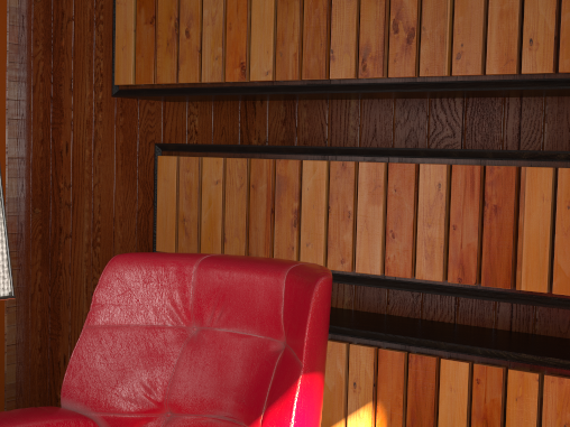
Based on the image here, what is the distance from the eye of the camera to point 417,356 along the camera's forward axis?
2685 mm

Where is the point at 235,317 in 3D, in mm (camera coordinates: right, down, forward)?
(-106, 221, 2105)

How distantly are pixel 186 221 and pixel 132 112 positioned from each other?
2.39ft

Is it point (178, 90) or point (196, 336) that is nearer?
point (196, 336)

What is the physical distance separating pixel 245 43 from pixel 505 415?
1.30 meters

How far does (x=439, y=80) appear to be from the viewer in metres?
2.65

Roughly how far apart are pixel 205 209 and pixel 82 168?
950 mm

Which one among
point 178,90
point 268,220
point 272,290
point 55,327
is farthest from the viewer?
point 55,327

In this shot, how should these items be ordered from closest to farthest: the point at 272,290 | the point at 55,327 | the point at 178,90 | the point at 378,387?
the point at 272,290 → the point at 378,387 → the point at 178,90 → the point at 55,327

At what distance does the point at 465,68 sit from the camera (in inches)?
102

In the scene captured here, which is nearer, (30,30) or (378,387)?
(378,387)

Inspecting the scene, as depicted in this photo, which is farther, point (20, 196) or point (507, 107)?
point (20, 196)

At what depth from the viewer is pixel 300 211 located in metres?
2.91

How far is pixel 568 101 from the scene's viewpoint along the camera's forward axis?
2752 millimetres

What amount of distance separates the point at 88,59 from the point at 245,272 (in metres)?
2.00

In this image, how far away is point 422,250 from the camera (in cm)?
267

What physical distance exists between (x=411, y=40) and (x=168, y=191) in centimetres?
96

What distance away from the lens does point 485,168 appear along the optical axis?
8.49ft

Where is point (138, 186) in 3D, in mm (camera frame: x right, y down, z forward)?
(-545, -100, 3689)

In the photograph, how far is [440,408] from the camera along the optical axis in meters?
2.65

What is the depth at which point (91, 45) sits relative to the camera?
3805 mm

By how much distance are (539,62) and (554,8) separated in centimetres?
13

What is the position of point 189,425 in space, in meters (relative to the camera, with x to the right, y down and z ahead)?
(-0.20, 0.45, 2.10)
